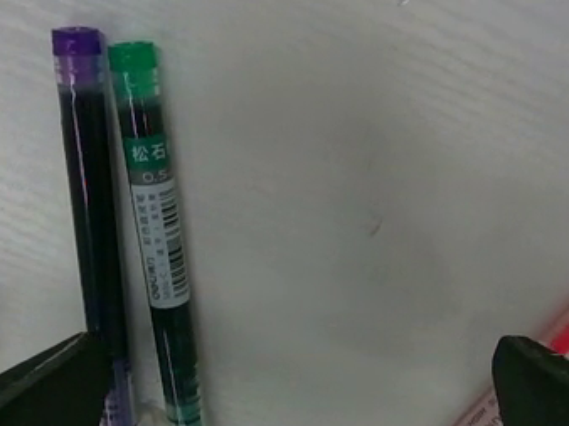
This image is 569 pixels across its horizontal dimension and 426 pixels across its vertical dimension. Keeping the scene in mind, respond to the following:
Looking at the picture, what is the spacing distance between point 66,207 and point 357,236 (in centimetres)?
6.7

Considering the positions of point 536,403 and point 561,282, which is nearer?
point 536,403

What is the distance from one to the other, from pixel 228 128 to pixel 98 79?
0.029m

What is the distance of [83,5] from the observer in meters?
0.136

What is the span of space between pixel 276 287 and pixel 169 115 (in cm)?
4.8

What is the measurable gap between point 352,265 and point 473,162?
0.037m

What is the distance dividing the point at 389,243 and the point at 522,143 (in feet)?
0.126

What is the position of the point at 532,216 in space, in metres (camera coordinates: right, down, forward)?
(0.060, 0.001, 0.160)

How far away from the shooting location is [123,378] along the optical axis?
16.2 cm

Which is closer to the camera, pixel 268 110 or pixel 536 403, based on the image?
pixel 536 403

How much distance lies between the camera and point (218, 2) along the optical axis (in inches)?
5.43

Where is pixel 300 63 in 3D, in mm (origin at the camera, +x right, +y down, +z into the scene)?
(3, -32, 143)

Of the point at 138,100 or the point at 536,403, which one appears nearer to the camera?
the point at 536,403

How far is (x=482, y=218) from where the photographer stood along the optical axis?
159 mm

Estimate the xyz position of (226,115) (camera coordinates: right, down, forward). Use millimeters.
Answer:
(-13, -21, 146)

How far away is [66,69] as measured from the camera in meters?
0.135

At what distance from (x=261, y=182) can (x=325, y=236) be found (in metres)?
0.020

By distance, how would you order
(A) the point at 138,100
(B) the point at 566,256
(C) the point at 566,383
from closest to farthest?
(C) the point at 566,383
(A) the point at 138,100
(B) the point at 566,256

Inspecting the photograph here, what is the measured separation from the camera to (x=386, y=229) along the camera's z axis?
15.9cm

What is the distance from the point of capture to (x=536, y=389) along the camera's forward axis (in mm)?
118

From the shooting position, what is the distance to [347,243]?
0.522 feet

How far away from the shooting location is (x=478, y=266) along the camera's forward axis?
0.164 meters

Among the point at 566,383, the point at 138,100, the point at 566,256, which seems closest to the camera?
the point at 566,383
